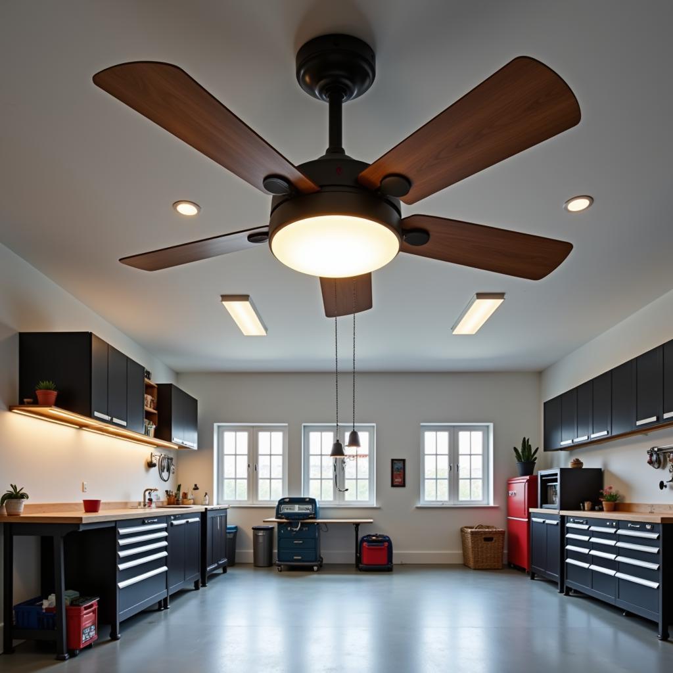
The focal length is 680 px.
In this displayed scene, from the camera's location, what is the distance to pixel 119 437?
23.9 ft

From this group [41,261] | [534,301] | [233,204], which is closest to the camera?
[233,204]

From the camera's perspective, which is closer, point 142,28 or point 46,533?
point 142,28

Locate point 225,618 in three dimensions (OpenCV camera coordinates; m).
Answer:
(-0.94, 2.40, 5.80)

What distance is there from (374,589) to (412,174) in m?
6.05

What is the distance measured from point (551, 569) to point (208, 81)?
660cm

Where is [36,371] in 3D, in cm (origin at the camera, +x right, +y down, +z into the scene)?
(-231, 27, 523)

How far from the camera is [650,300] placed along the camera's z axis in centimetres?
630

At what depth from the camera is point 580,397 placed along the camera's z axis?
7551mm

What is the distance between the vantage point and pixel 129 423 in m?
6.57

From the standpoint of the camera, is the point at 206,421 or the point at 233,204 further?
the point at 206,421

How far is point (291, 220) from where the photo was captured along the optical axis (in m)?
2.26

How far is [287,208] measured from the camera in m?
2.29

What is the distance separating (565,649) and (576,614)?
1346mm

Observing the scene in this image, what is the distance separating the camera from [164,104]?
1906 millimetres

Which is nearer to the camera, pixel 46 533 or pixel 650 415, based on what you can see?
pixel 46 533

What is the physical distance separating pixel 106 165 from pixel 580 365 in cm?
638

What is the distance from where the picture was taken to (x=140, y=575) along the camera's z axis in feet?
18.2

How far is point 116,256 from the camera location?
16.9 ft

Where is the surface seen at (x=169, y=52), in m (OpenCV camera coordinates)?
(-0.68, -1.16, 2.77)

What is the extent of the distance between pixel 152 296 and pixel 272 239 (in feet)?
13.4

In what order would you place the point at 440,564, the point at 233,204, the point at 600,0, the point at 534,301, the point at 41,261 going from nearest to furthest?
the point at 600,0 < the point at 233,204 < the point at 41,261 < the point at 534,301 < the point at 440,564

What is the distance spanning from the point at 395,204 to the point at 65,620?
12.3 ft
